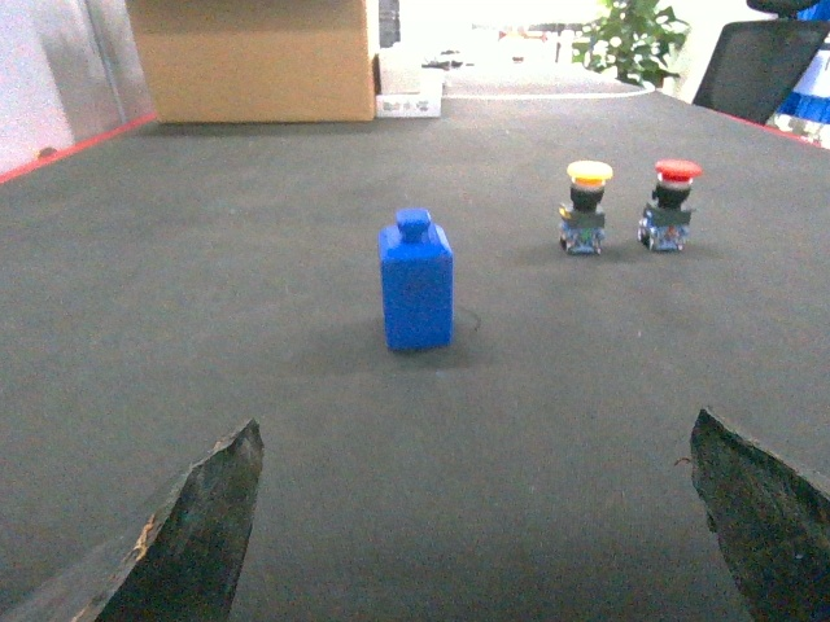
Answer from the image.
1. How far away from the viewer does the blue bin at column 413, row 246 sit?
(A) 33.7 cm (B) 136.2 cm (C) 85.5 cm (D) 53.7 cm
(A) 33.7 cm
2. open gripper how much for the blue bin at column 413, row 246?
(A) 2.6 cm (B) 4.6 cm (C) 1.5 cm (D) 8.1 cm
(B) 4.6 cm
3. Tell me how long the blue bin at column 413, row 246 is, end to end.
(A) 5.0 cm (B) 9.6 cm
(B) 9.6 cm
